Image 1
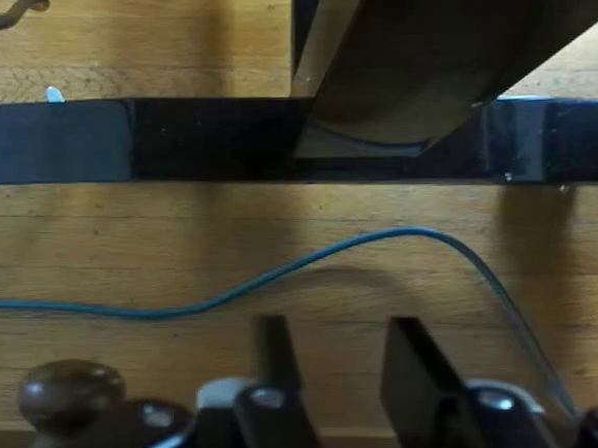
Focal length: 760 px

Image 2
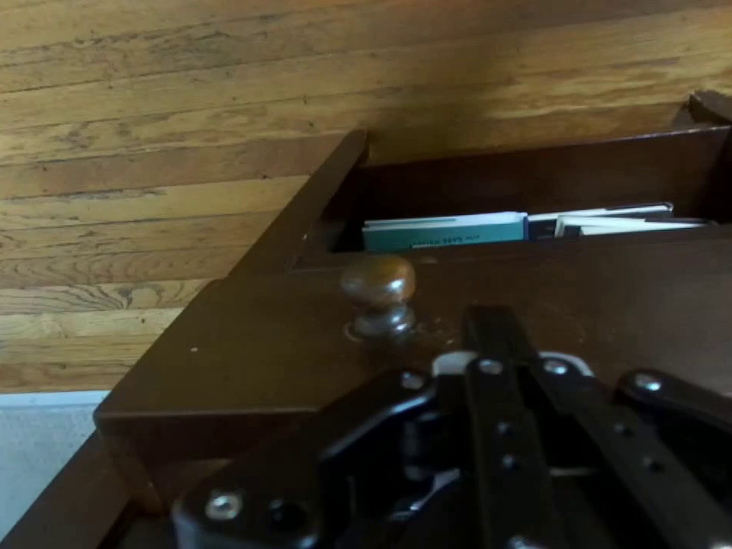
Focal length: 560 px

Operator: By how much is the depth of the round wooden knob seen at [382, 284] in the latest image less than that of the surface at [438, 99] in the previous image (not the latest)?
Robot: 24.5 cm
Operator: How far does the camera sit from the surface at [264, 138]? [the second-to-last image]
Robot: 65.5 cm
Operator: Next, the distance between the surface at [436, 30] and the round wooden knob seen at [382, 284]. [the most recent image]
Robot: 58.1 cm
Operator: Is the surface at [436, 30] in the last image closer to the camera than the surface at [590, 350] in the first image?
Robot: Yep
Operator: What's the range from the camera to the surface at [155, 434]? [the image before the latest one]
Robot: 11.2 cm
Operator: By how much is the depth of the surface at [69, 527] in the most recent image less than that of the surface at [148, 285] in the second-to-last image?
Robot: 55.9 cm
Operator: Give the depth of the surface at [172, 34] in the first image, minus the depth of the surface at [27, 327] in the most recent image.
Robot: -23.3 cm
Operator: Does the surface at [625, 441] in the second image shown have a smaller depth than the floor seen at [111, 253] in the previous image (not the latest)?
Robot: Yep
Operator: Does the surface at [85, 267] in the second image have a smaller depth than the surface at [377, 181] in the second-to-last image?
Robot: Nope
